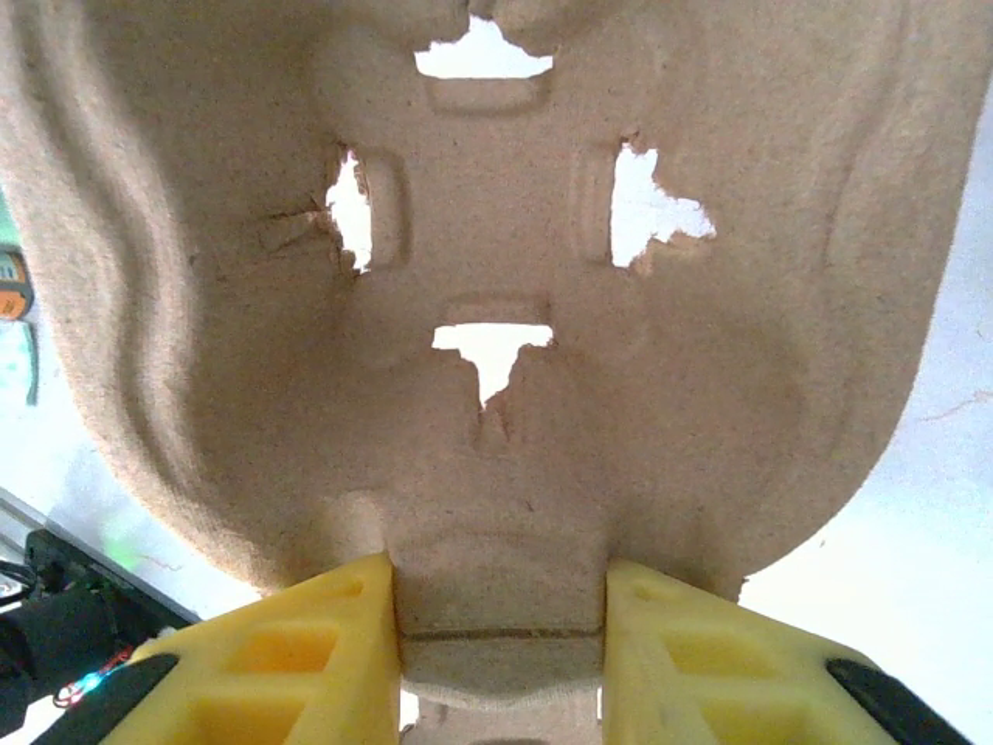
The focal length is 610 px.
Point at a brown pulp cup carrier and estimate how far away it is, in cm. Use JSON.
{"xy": [497, 233], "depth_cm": 10.8}
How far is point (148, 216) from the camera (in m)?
0.07
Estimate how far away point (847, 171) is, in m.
0.07
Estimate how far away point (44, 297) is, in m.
0.07
